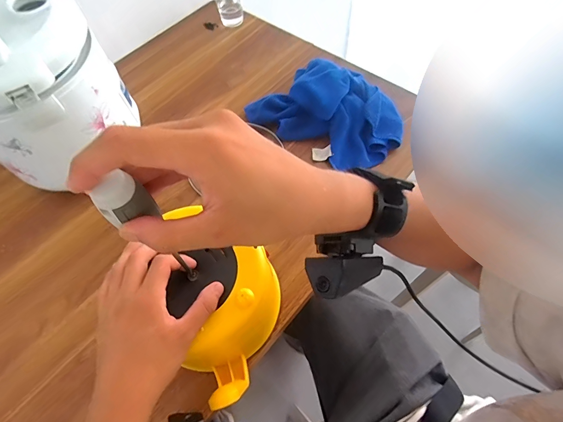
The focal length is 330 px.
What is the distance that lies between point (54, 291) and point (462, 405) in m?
0.619

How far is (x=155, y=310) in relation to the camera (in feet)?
0.923

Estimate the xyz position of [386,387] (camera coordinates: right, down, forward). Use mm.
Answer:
(155, 262, 486)

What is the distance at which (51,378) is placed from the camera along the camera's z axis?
1.359 feet

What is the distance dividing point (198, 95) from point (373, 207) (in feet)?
1.808

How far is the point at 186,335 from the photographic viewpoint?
0.930 feet

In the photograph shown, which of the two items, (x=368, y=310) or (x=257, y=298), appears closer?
(x=257, y=298)

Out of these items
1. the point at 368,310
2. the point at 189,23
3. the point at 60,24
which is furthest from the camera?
the point at 189,23

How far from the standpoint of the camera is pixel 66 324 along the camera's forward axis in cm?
43.7

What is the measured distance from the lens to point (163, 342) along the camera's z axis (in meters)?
0.270

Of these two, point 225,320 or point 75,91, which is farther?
point 75,91

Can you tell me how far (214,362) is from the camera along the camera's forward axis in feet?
1.226

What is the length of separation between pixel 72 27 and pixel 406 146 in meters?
0.497

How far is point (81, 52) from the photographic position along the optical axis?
40.7 centimetres

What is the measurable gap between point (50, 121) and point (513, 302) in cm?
52.5

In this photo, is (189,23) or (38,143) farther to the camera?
(189,23)

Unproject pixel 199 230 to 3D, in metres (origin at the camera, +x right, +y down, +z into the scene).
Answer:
(-0.046, 0.011, 0.184)

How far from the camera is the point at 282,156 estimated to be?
19.2cm

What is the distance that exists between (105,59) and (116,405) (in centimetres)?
44.5

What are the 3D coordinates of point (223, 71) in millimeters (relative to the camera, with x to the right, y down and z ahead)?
(-120, -288, 677)

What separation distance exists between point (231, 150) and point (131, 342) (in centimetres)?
19.1

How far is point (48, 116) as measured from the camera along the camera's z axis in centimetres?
39.4

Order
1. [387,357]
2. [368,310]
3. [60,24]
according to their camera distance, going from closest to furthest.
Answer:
[60,24]
[387,357]
[368,310]
